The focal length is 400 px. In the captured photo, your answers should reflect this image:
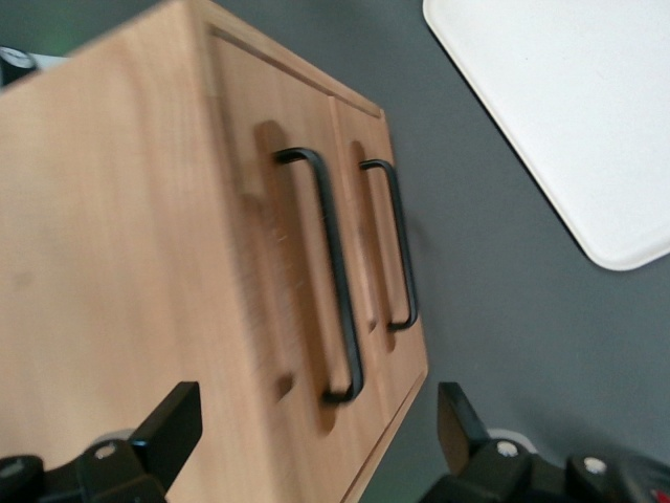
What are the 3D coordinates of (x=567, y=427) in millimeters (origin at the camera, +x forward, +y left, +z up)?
(468, -267, -205)

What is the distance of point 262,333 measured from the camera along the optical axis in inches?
8.55

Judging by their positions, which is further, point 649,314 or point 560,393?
point 560,393

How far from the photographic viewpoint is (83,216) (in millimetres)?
253

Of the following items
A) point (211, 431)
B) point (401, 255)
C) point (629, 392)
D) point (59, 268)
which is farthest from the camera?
point (629, 392)

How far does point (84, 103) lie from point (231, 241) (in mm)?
135

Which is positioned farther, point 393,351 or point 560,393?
point 560,393

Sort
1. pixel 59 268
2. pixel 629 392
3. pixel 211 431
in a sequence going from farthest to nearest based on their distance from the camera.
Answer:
pixel 629 392 > pixel 59 268 > pixel 211 431

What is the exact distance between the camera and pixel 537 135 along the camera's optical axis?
442mm

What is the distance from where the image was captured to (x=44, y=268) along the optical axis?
278 millimetres

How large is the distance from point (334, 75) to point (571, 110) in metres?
0.284

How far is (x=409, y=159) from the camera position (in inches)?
19.84

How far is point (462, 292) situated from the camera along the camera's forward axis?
50.0 cm

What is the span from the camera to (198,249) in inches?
8.43

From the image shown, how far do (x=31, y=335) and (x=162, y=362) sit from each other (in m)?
0.137

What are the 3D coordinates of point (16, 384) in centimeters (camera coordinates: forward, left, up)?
(31.2, 25.2, -10.3)

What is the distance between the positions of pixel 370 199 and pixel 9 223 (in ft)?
0.956

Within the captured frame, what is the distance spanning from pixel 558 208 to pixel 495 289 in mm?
116

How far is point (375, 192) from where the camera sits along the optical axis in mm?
417

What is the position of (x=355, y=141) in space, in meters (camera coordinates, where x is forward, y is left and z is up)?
(0.385, -0.015, 0.105)

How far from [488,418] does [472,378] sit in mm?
54

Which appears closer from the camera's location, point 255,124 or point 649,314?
point 255,124

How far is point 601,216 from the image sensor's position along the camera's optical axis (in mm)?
427
